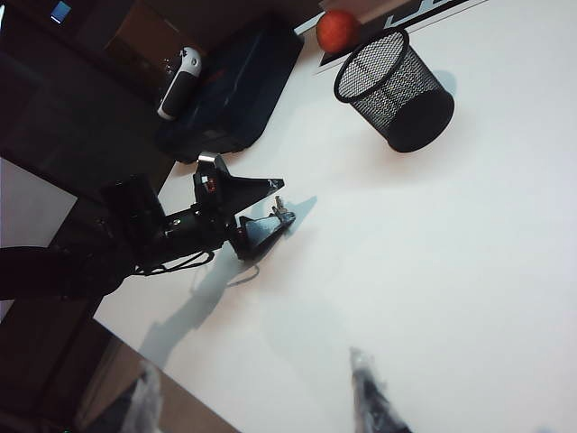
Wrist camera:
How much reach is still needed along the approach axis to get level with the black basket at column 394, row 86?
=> 34.4 cm
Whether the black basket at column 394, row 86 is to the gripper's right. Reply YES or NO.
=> YES
